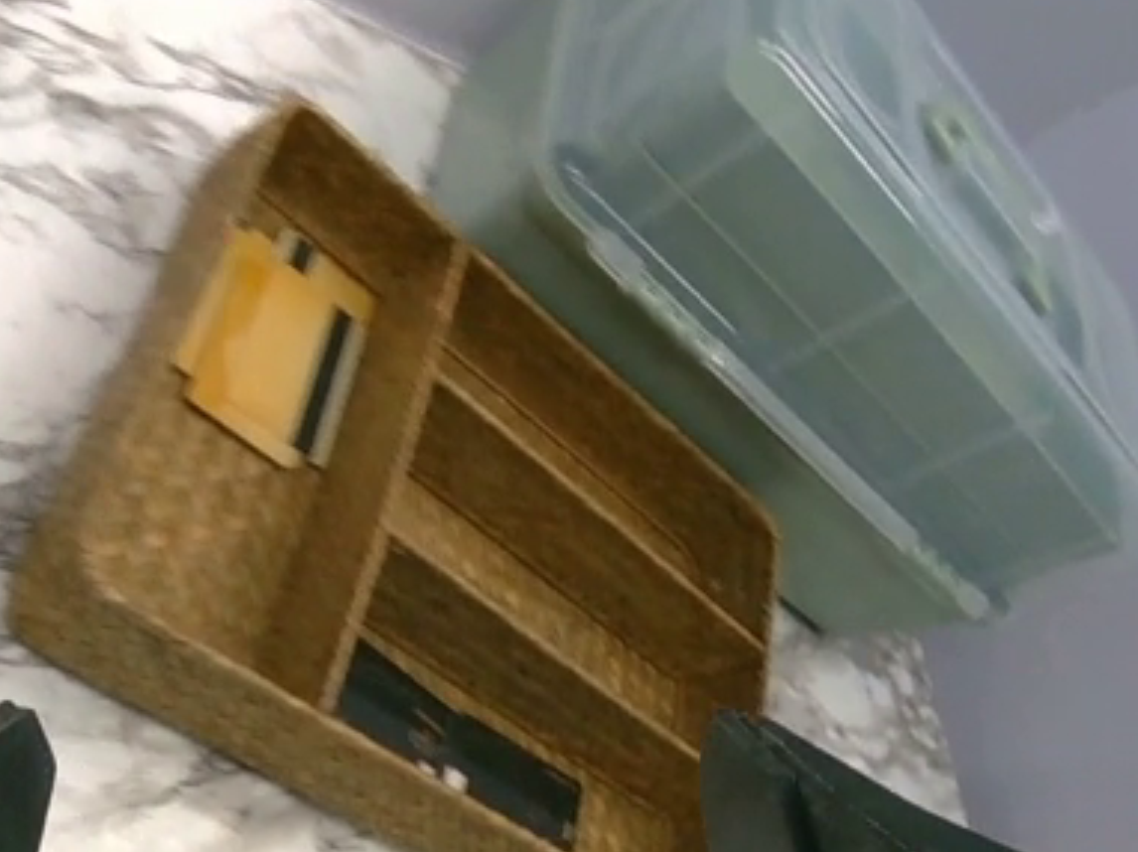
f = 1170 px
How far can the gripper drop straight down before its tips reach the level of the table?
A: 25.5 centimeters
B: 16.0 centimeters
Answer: A
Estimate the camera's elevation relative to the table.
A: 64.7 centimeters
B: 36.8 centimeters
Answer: B
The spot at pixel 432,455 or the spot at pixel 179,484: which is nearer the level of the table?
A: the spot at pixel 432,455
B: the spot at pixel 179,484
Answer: B
